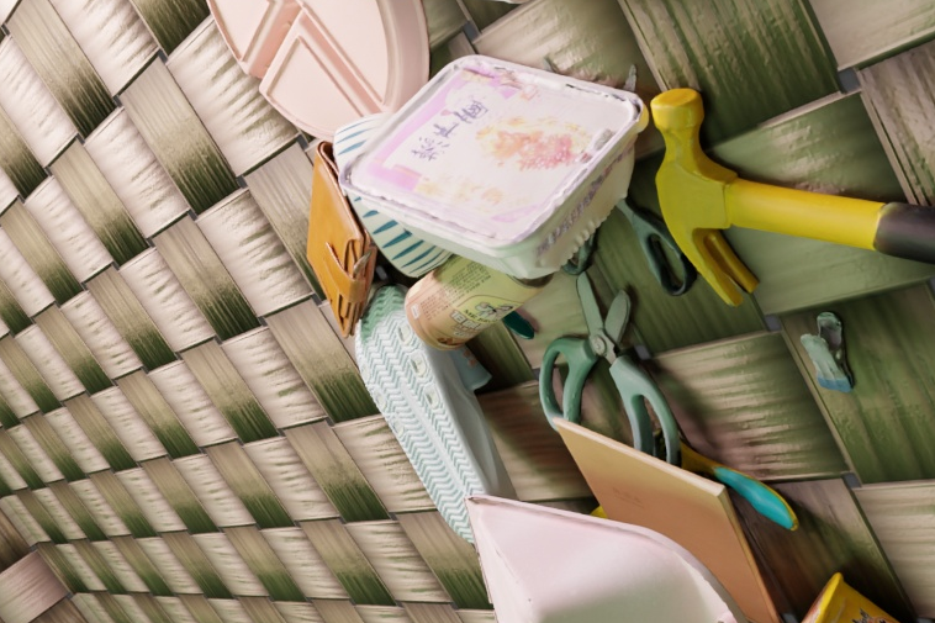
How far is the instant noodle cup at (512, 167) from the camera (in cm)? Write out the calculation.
Endpoints: (378, 124), (623, 200)
Actual span: about 16.0 cm
Span in pixels = sqrt((623 - 378)^2 + (200 - 124)^2) = 257 px
Focal length: about 1130 px
Distance = focal length * actual span / span in pixels = 1130 * 16.0 / 257 = 70.4 cm
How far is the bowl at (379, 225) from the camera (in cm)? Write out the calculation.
Endpoints: (348, 123), (422, 277)
Actual span: about 12.1 cm
Span in pixels = sqrt((422 - 348)^2 + (277 - 123)^2) = 171 px
Distance = focal length * actual span / span in pixels = 1130 * 12.1 / 171 = 80.0 cm
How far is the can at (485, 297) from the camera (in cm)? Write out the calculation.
Endpoints: (439, 349), (547, 278)
Actual span: about 9.6 cm
Span in pixels = sqrt((547 - 439)^2 + (349 - 278)^2) = 129 px
Distance = focal length * actual span / span in pixels = 1130 * 9.6 / 129 = 84.1 cm
